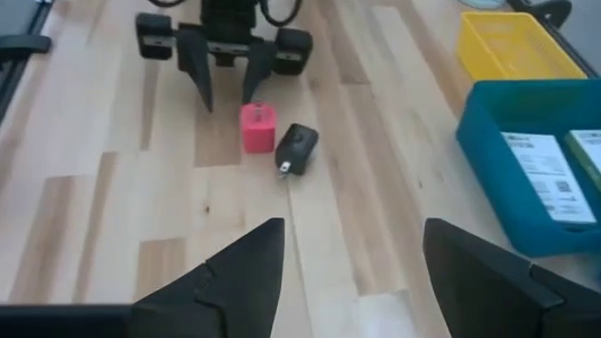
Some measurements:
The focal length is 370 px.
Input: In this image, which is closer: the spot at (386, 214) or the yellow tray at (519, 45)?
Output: the spot at (386, 214)
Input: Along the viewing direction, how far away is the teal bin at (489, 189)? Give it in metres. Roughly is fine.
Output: about 0.37 meters
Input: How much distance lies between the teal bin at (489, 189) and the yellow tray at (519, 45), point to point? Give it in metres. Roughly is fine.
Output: about 0.28 meters
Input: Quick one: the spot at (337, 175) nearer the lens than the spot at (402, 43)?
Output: yes
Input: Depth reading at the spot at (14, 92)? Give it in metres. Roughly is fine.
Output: about 0.41 meters
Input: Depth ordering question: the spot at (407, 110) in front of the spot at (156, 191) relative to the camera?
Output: no
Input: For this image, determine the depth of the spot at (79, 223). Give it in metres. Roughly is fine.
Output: about 0.32 meters
